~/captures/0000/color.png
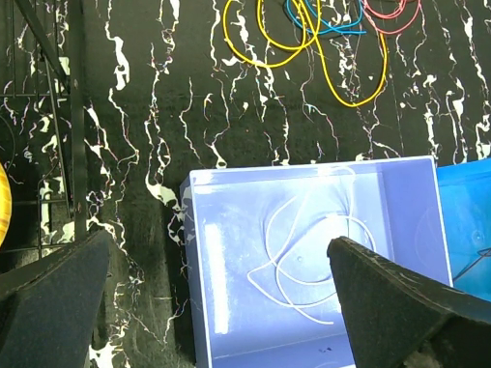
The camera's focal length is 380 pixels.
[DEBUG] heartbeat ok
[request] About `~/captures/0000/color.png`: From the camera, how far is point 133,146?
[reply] About 0.342 m
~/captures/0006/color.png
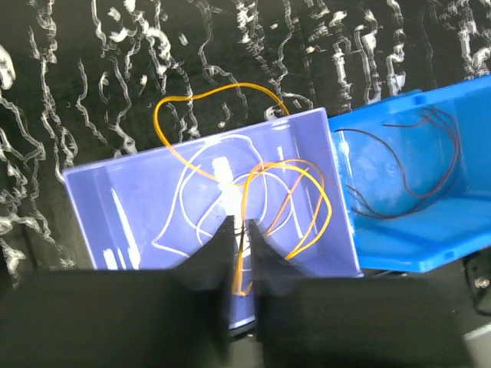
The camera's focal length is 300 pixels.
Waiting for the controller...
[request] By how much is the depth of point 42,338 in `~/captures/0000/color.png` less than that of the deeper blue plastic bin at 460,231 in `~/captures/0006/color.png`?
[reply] 0.205 m
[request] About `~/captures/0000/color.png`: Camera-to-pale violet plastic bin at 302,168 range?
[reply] About 0.310 m
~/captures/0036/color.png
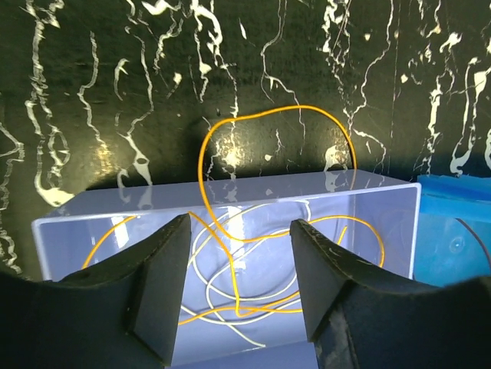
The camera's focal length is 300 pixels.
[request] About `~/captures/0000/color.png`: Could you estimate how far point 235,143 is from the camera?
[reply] About 0.372 m
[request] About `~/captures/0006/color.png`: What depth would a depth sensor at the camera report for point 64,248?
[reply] About 0.293 m
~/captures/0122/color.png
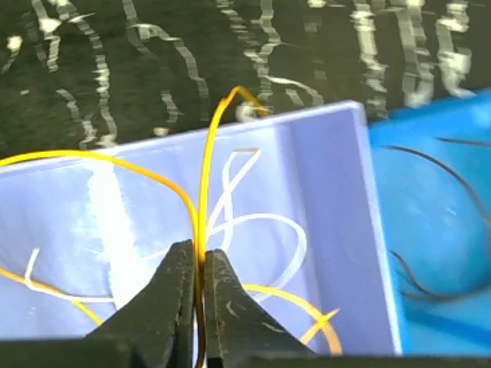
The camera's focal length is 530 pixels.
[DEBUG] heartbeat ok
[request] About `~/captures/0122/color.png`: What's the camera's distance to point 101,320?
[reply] About 0.087 m
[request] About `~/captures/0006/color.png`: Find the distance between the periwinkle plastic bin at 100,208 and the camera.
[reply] About 0.290 m
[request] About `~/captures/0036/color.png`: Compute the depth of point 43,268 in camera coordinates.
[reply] About 0.153 m
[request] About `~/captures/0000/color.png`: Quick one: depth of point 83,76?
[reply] About 0.337 m
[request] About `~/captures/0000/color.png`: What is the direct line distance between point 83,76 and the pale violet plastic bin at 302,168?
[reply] About 0.214 m
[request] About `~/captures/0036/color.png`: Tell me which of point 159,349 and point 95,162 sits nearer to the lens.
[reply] Point 159,349
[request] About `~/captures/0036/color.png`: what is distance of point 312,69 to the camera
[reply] About 0.235 m
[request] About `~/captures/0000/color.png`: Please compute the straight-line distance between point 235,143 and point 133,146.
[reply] About 0.098 m
